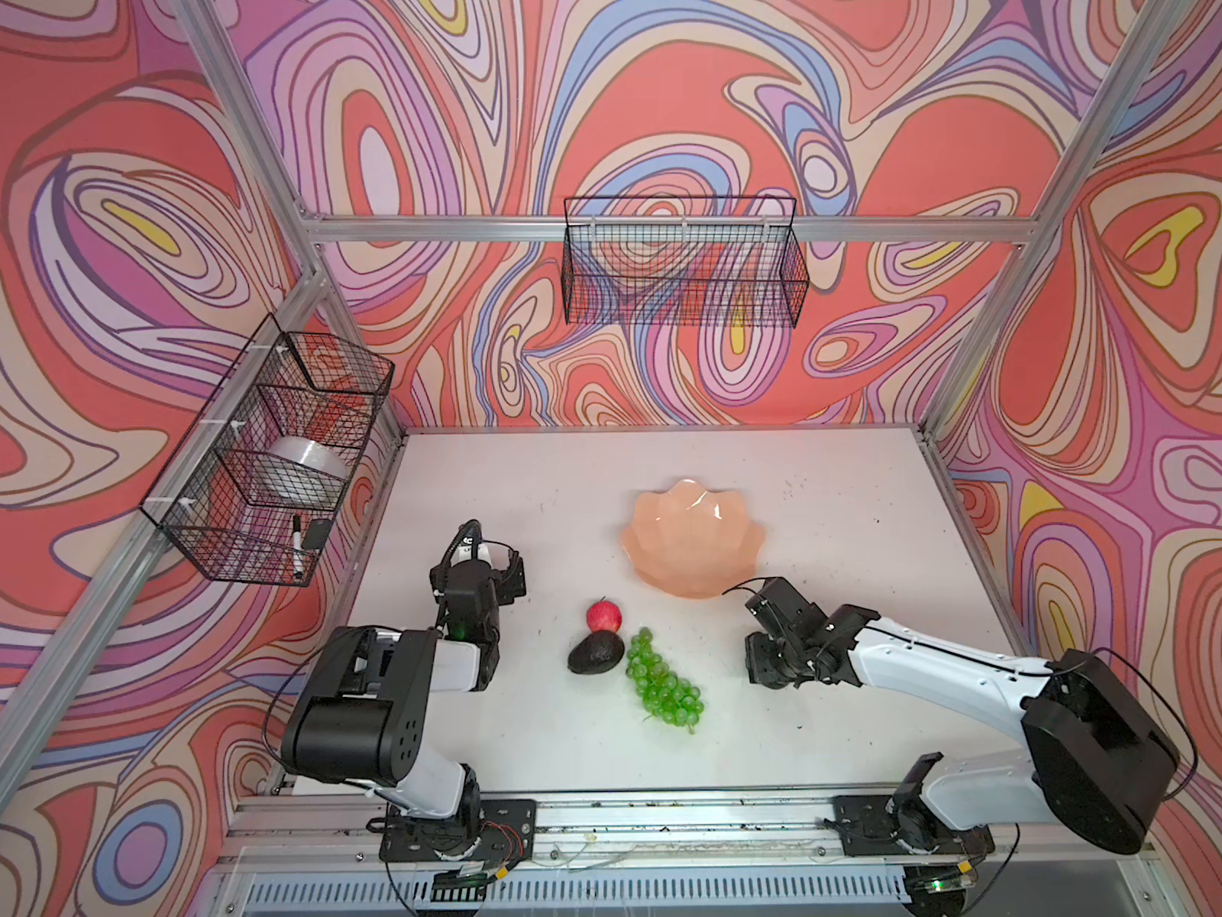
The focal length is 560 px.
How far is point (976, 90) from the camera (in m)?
0.802
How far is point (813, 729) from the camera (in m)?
0.834
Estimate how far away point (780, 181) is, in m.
0.901
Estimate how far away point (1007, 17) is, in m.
0.738
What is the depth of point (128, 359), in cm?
61.4
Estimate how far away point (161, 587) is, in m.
0.662
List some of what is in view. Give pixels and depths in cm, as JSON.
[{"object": "dark avocado", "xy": [597, 652], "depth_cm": 85.4}, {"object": "green fake grape bunch", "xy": [675, 700], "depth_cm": 82.2}, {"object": "silver tape roll", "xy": [330, 461], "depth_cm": 75.3}]
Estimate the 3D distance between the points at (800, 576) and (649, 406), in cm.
49.0
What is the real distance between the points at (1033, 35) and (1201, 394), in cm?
52.4
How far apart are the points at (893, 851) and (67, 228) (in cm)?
117.0
